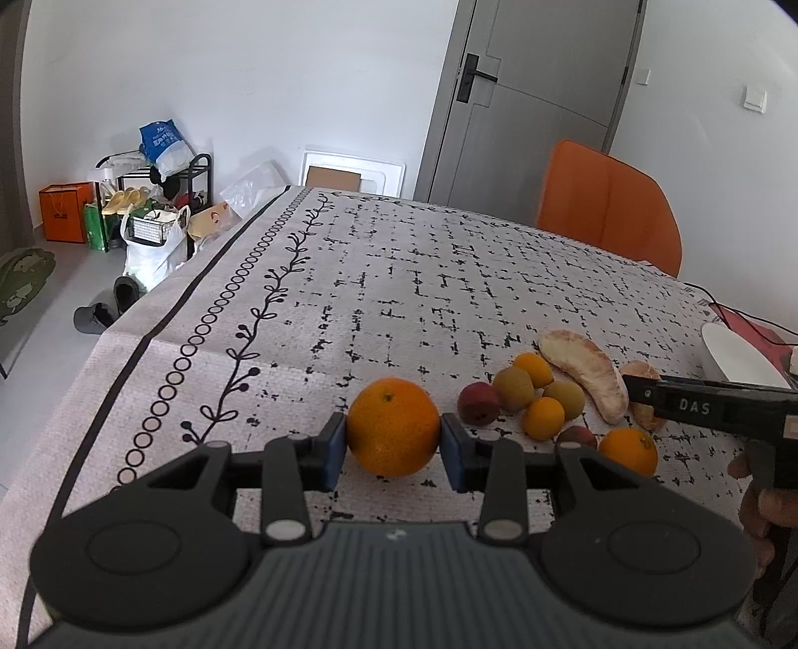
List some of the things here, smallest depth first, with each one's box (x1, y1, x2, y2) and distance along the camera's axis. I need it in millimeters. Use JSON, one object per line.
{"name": "olive green fruit", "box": [492, 366, 536, 413], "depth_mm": 208}
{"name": "olive green fruit", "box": [543, 380, 585, 421], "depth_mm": 211}
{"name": "orange chair", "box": [536, 140, 682, 277], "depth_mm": 730}
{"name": "black shoe", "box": [73, 303, 116, 334], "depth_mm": 1093}
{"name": "blue plastic bag", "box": [140, 120, 194, 179], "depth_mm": 1287}
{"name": "white plastic bag", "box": [87, 152, 147, 182], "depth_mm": 1295}
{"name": "black shoe", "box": [114, 276, 141, 316], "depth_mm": 1302}
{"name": "white plastic bag", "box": [120, 215, 188, 292], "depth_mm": 1322}
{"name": "white plastic bag", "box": [157, 141, 194, 179], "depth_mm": 1356}
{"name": "white plastic bag", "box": [220, 162, 289, 220], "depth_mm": 1424}
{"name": "black metal rack", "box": [95, 151, 214, 249], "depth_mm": 1502}

